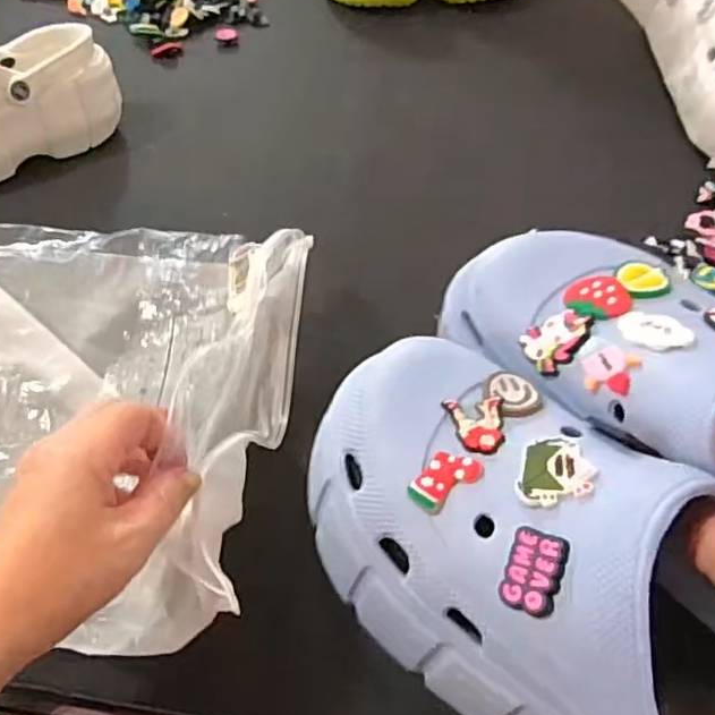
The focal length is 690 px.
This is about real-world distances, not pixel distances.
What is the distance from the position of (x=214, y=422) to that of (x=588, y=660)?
0.250 metres

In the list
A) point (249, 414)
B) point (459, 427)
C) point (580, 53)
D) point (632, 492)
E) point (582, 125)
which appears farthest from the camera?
point (580, 53)

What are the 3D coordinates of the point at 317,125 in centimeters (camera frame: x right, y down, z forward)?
(-4.2, -22.0, 65.8)

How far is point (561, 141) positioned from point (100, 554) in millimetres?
541

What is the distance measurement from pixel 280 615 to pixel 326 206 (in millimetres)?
335

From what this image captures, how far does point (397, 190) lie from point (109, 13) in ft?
1.617

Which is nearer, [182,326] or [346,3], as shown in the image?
[182,326]

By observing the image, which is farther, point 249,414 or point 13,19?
point 13,19

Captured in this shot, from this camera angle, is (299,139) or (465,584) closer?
(465,584)

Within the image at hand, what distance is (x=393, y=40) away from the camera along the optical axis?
790 mm

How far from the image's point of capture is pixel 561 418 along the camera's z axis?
28.9 centimetres

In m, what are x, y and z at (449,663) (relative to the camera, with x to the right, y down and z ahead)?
(0.032, 0.114, 0.267)

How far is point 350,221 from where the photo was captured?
1.809ft

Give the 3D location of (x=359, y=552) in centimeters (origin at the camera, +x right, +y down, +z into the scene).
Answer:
(-0.1, 7.8, 28.1)

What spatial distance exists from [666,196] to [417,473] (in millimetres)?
448

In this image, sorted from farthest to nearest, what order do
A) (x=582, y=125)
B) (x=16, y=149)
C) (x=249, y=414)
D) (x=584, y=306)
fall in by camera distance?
(x=582, y=125) > (x=16, y=149) > (x=249, y=414) > (x=584, y=306)

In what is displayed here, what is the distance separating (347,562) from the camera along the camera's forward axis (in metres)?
0.288

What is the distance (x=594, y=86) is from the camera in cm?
72.0

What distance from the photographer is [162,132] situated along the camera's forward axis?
650 mm

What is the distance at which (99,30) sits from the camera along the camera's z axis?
0.764 meters

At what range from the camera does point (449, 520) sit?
10.44 inches

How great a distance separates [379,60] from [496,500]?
61.1 centimetres

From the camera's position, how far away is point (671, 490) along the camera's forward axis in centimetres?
24.6
